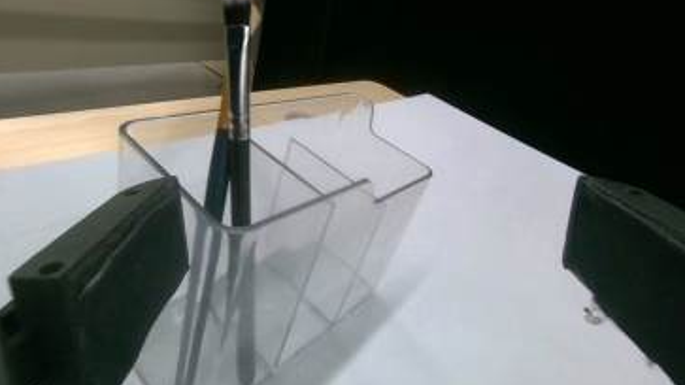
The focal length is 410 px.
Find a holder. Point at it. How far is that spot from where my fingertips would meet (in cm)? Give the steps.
Where the fingertips would meet: pixel (369, 193), depth: about 11.4 cm
Holder: pixel (285, 272), depth: about 13.3 cm
Forward = object depth - fingertip depth = 13.3 - 11.4 = 1.9 cm
Right of the fingertips: about -2.5 cm
Down from the fingertips: about 2.7 cm
Distance = sqrt(forward^2 + right^2 + down^2) = sqrt(1.9^2 + (-2.5)^2 + 2.7^2) = 4.1 cm
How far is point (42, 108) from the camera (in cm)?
144.5
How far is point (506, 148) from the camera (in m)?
0.529
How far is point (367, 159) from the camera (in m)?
0.221
